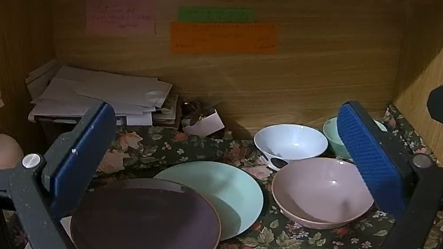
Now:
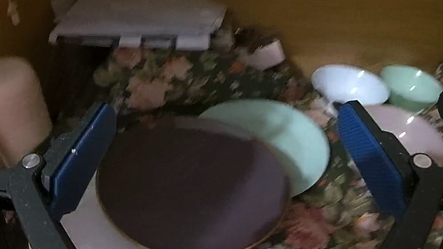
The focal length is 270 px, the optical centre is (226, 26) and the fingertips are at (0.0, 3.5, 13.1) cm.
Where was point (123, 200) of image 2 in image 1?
[91, 238]
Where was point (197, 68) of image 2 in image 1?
[146, 140]
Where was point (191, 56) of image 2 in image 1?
[140, 131]
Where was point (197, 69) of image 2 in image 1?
[146, 140]
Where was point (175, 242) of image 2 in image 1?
out of view
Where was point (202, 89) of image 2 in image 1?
[153, 156]
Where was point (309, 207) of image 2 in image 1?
[244, 247]
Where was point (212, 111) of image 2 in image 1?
[164, 173]
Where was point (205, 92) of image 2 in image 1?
[156, 158]
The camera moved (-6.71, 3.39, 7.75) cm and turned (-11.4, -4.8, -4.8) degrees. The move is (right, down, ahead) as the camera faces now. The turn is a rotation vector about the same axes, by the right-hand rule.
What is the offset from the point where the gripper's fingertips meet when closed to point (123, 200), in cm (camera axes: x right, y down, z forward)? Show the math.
In image 1: (91, 238)
Lens distortion: too large to triangulate
Depth ≈ 21.7 cm
Right of the camera ≈ -10.5 cm
Down from the camera ≈ 17.6 cm
Offset = (right, down, depth) - fingertips = (-10.5, 17.6, 21.7) - (0.0, 3.5, 13.1) = (-10.5, 14.1, 8.6) cm
Between the fingers? no
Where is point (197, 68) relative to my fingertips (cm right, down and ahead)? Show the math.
In image 1: (146, 140)
Lens distortion: too large to triangulate
Depth ≈ 35.6 cm
Right of the camera = (x - centre x) * depth / focal length = (197 - 226) * 35.6 / 270 = -3.8 cm
Down from the camera = (y - centre y) * depth / focal length = (68 - 26) * 35.6 / 270 = 5.5 cm
Offset = (right, down, depth) - fingertips = (-3.8, 5.5, 35.6) - (0.0, 3.5, 13.1) = (-3.8, 2.0, 22.5) cm
Between the fingers? no
